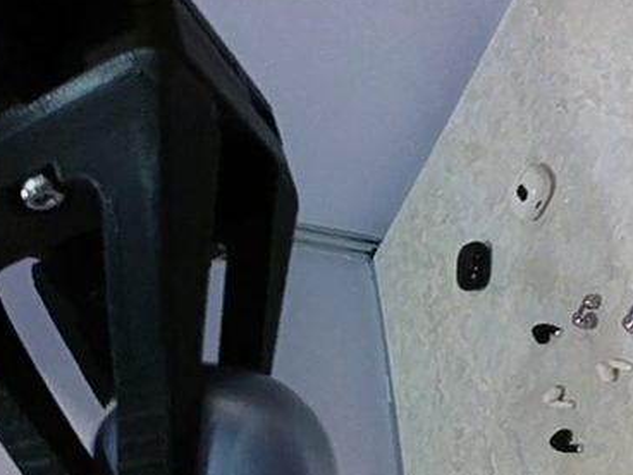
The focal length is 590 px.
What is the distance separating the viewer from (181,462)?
0.08m

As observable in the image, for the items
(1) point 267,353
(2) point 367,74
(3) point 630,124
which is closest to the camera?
(1) point 267,353

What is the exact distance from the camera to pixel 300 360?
83.5 centimetres

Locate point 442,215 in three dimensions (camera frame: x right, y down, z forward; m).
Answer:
(0.163, -0.029, 0.746)

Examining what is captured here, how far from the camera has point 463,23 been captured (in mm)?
736

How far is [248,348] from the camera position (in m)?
0.12

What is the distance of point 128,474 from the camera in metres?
0.08

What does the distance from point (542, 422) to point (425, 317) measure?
0.918 ft

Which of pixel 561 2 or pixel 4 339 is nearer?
pixel 4 339

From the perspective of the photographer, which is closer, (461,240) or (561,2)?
(561,2)

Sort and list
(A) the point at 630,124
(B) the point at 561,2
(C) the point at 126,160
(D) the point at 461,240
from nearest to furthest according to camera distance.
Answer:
(C) the point at 126,160
(A) the point at 630,124
(B) the point at 561,2
(D) the point at 461,240

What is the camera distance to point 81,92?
0.07 meters

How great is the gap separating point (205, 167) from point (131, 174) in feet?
0.03

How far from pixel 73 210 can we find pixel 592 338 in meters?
0.45

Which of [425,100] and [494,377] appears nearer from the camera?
[494,377]

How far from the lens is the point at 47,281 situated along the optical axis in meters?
0.13

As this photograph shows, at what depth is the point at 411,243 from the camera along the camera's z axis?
0.83 m

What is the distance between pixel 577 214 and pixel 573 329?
0.336ft

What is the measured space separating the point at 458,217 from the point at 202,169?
26.01 inches

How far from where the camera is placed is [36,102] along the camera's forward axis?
75 mm

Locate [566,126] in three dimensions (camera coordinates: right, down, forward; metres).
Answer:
(0.240, -0.109, 0.524)

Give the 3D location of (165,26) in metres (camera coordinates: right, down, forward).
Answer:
(-0.021, -0.030, 0.078)
